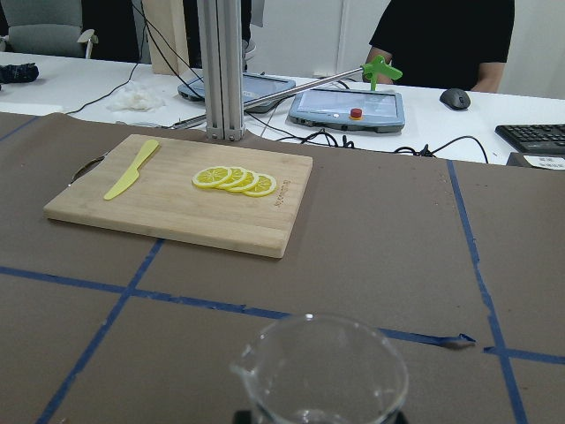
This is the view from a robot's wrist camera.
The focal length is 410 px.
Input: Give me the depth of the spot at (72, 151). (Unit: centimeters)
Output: 71.0 cm
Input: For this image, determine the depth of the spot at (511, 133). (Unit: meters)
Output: 1.012 m
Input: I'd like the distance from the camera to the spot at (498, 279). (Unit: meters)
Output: 0.484 m
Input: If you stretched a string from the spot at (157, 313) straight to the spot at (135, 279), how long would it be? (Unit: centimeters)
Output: 6.1 cm
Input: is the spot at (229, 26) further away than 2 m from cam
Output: no
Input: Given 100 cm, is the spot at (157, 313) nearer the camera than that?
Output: yes
